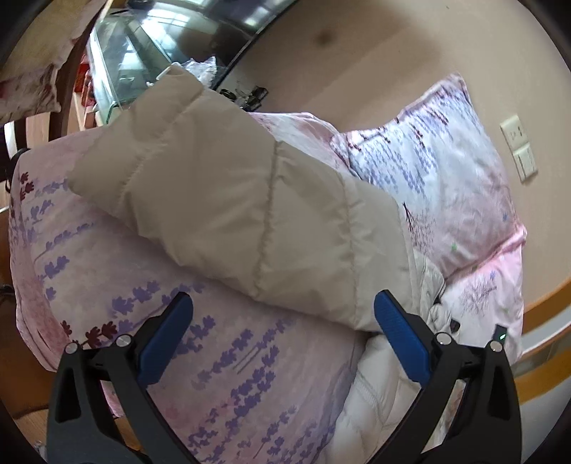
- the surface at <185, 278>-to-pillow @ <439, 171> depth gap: 25.9 centimeters
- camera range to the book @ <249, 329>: not in this picture
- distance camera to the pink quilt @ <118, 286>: 8.9 centimeters
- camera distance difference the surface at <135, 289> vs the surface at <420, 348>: 3.1 centimeters
